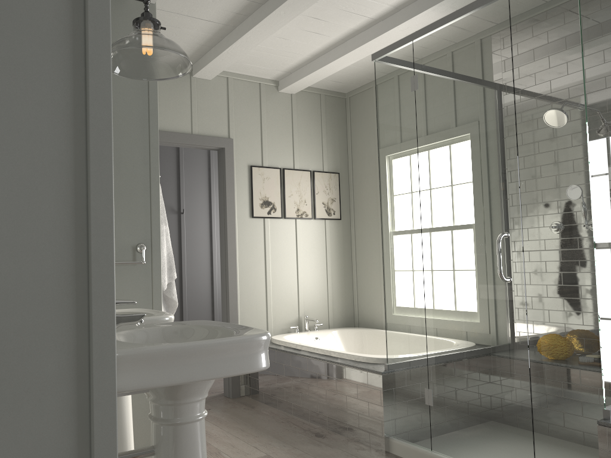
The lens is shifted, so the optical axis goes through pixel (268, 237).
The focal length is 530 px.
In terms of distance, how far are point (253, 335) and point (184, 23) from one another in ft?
9.13

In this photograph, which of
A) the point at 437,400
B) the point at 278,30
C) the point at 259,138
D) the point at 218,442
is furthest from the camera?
the point at 259,138

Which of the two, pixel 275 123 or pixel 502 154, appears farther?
pixel 275 123

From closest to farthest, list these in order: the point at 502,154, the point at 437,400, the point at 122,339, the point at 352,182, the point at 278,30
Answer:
the point at 122,339 < the point at 502,154 < the point at 437,400 < the point at 278,30 < the point at 352,182

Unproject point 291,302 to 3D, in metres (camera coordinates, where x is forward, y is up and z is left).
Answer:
(4.77, -0.59, -0.21)

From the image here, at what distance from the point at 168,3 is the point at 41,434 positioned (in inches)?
117

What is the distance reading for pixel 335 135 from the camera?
516 centimetres

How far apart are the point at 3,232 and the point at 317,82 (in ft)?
13.8

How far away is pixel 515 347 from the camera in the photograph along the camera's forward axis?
7.85 feet

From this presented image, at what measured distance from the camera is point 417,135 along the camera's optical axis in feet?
9.50

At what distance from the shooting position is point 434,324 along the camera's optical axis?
9.16ft

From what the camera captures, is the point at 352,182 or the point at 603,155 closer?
the point at 603,155

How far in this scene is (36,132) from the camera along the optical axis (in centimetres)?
113

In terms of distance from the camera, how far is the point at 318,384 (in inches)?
141

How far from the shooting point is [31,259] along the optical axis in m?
1.11

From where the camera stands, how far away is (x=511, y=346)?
2411 millimetres

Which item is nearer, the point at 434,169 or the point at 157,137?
the point at 434,169

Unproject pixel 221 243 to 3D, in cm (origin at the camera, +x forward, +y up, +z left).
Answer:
(453, -5, 41)

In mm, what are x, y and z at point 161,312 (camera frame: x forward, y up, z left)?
(2457, -349, 497)

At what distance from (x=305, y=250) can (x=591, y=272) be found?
293cm

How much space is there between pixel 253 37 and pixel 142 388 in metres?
2.92

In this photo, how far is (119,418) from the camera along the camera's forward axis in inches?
91.1

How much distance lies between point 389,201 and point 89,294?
223cm
